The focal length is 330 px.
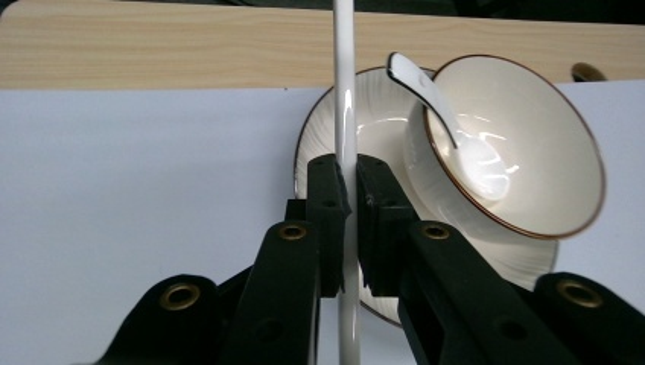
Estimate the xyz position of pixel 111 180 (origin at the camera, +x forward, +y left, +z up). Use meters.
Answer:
(0.198, 0.127, 0.002)

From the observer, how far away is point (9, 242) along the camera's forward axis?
176mm

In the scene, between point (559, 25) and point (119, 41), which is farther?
point (559, 25)

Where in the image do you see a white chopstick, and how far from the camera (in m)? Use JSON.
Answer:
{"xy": [344, 92], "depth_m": 0.101}

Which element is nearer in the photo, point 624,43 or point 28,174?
point 28,174

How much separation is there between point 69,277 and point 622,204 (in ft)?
1.322

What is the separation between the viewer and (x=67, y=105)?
0.208 m

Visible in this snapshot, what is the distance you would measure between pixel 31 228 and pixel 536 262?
298mm

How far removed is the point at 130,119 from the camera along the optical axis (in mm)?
213

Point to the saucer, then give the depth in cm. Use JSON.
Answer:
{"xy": [365, 114], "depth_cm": 24.0}

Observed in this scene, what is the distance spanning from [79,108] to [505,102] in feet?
0.895

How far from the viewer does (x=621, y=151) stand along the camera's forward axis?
0.978 ft

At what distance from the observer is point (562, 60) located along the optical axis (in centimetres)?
35.9

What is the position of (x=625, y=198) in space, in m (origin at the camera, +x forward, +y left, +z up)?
(0.279, -0.258, -0.013)

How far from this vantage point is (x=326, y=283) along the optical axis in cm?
8.1

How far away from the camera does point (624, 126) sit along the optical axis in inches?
12.20

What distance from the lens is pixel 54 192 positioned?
0.618ft

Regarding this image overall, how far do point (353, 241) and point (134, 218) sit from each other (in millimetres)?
153

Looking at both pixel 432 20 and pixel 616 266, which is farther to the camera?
pixel 432 20
